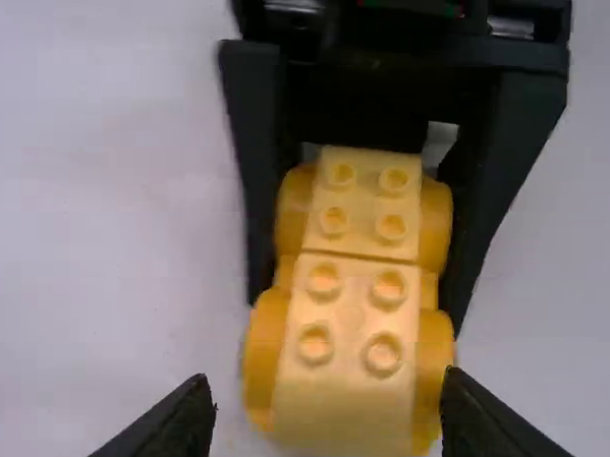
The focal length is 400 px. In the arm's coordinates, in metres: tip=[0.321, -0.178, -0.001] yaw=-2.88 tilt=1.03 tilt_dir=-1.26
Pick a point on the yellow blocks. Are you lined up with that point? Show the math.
Yellow blocks: pixel (349, 356)
Spot straight below the gripper: (328, 399)
Offset right in the image ≈ 0.006 m
Offset up in the image ≈ 0.010 m
Image right, in the arm's axes = (cos(yaw), sin(yaw)) = (cos(-2.88), sin(-2.88)) = (-0.966, -0.259)
Image up, in the arm's axes = (-sin(yaw), cos(yaw)) = (0.259, -0.966)
Move = offset right · image right + offset up · image up = 0.006 · (-0.966, -0.259) + 0.010 · (0.259, -0.966) = (-0.003, -0.011) m
New position = tip + move = (0.321, -0.178) + (-0.003, -0.011) = (0.318, -0.189) m
Length of the move = √((-0.003)² + (-0.011)²) = 0.011 m
Lined up (within 0.02 m)? 0.011 < 0.02, so yes
